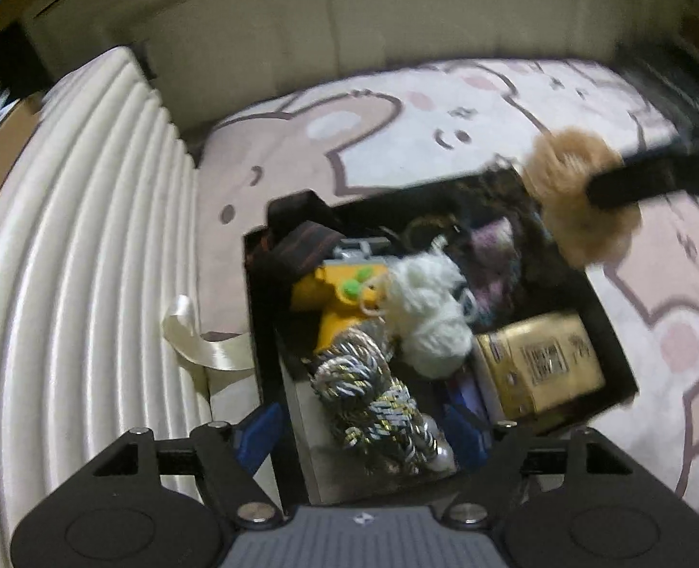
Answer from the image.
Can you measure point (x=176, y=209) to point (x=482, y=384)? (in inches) 11.9 in
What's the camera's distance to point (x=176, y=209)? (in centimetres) 31.1 cm
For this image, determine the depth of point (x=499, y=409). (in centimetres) 17.2 cm
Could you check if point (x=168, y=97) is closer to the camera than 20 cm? no
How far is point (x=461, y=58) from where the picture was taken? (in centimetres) 46.9 cm
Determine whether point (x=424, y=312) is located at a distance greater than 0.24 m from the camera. no
